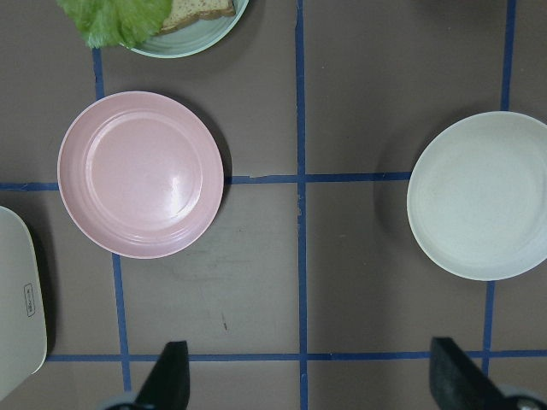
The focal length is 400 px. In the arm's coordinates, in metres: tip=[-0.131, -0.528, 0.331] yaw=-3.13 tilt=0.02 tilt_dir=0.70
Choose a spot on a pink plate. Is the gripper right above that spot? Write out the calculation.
Pink plate: pixel (141, 175)
Spot straight below the gripper: (290, 218)
Offset right in the image ≈ -0.184 m
Offset up in the image ≈ 0.059 m
Image right, in the arm's axes = (cos(yaw), sin(yaw)) = (cos(-3.13), sin(-3.13)) = (-1.000, -0.012)
Image up, in the arm's axes = (-sin(yaw), cos(yaw)) = (0.012, -1.000)
Move = offset right × image right + offset up × image up = -0.184 × (-1.000, -0.012) + 0.059 × (0.012, -1.000) = (0.185, -0.057) m
Target = tip + move = (-0.131, -0.528) + (0.185, -0.057) = (0.054, -0.585) m
Distance to move = √(0.185² + (-0.057)²) = 0.194 m
Lined up (within 0.02 m)? 0.194 ≥ 0.02, so no
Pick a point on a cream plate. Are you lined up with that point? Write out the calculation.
Cream plate: pixel (480, 195)
Spot straight below the gripper: (290, 218)
Offset right in the image ≈ 0.229 m
Offset up in the image ≈ 0.025 m
Image right, in the arm's axes = (cos(yaw), sin(yaw)) = (cos(-3.13), sin(-3.13)) = (-1.000, -0.012)
Image up, in the arm's axes = (-sin(yaw), cos(yaw)) = (0.012, -1.000)
Move = offset right × image right + offset up × image up = 0.229 × (-1.000, -0.012) + 0.025 × (0.012, -1.000) = (-0.229, -0.028) m
Target = tip + move = (-0.131, -0.528) + (-0.229, -0.028) = (-0.360, -0.556) m
Distance to move = √((-0.229)² + (-0.028)²) = 0.231 m
Lined up (within 0.02 m)? 0.231 ≥ 0.02, so no
